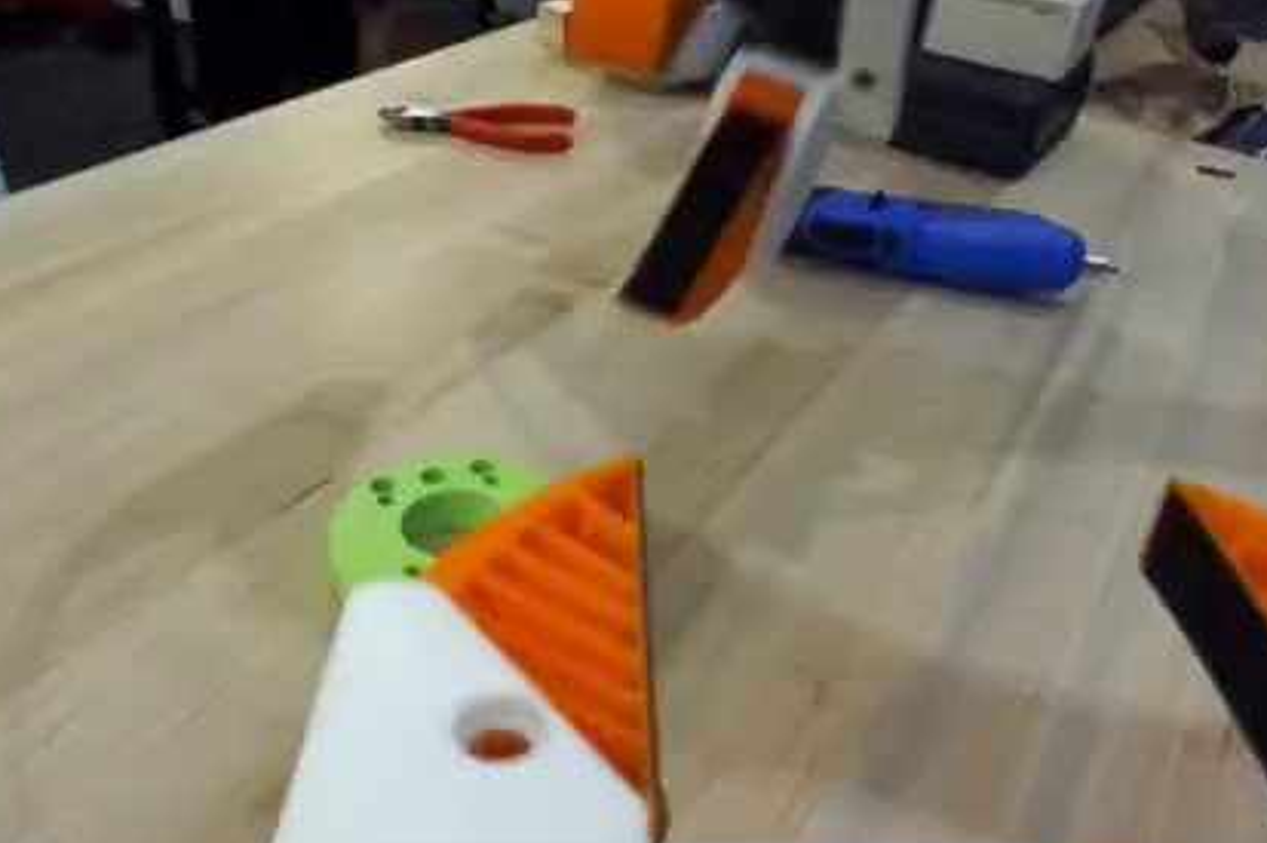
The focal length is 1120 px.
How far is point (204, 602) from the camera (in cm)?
38.9
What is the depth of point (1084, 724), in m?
0.379
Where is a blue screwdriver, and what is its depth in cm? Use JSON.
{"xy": [940, 240], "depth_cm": 61.2}
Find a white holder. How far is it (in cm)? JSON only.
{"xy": [437, 789], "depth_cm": 12.3}
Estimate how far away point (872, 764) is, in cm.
35.8
